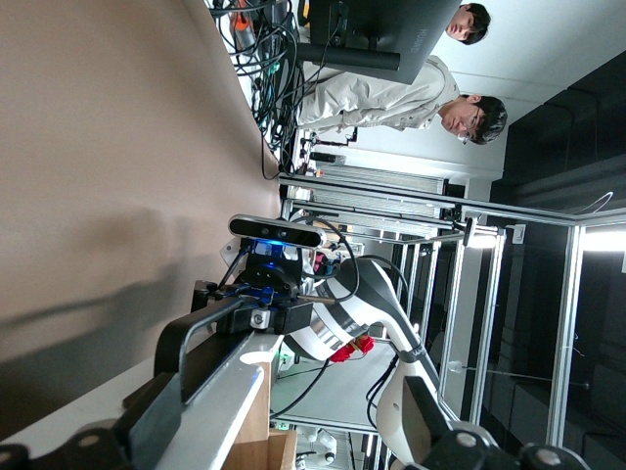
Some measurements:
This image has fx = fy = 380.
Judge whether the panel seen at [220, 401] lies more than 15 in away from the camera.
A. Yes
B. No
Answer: B
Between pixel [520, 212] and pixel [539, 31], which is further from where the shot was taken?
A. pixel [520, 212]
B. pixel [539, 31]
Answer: B
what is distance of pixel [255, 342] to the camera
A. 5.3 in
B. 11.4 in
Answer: B
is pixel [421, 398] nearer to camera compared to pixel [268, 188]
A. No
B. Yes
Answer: B
